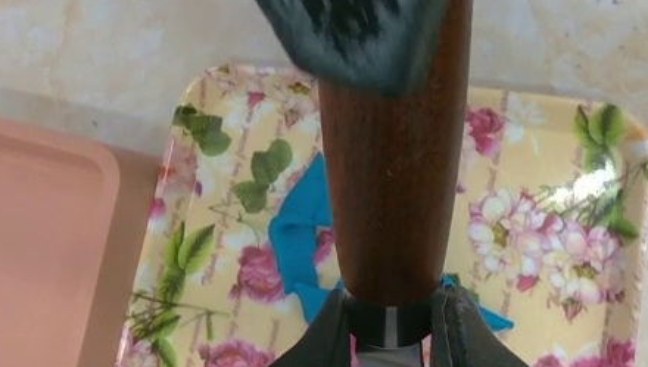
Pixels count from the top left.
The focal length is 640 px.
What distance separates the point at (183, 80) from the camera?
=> It's about 33.4 centimetres away.
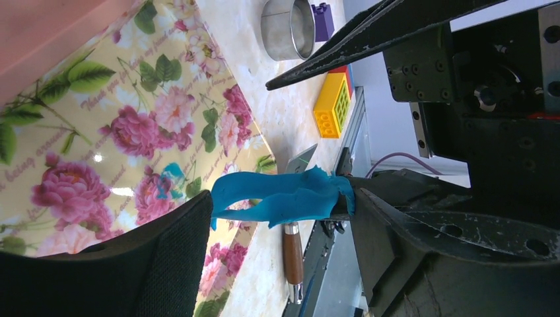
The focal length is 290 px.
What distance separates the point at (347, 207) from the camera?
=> It's about 15.4 centimetres away.
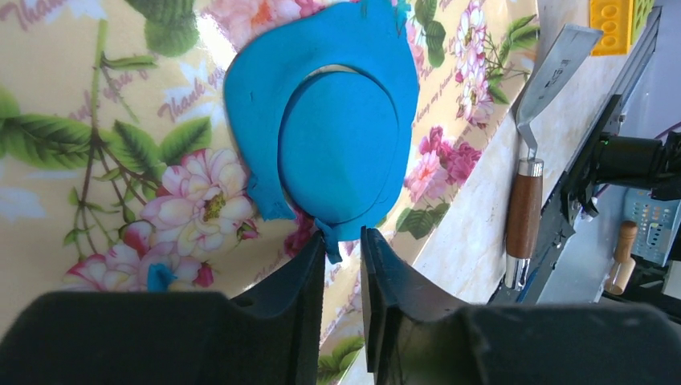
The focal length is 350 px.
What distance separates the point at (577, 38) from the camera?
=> It's about 24.1 centimetres away.
